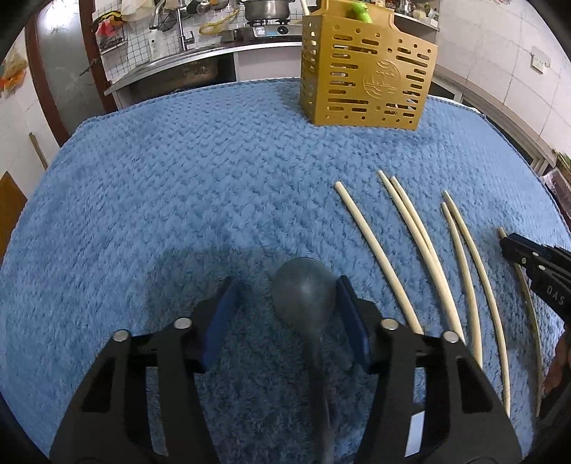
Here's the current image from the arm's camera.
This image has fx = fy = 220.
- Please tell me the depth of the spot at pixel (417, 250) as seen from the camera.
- approx. 137mm
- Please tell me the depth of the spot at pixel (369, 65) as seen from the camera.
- approx. 172mm
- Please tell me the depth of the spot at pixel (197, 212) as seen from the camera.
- approx. 156mm
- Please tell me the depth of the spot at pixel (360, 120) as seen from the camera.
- approx. 230mm
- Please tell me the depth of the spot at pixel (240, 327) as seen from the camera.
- approx. 109mm
